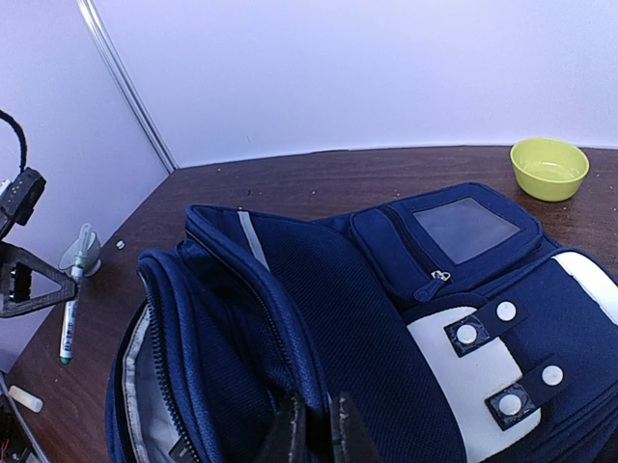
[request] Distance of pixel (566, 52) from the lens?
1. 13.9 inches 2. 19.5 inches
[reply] 1. 13.9 inches
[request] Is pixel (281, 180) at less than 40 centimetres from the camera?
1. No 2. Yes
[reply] 1. No
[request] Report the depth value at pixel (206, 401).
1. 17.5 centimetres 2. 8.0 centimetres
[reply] 2. 8.0 centimetres
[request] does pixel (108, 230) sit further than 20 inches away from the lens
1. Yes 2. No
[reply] 1. Yes
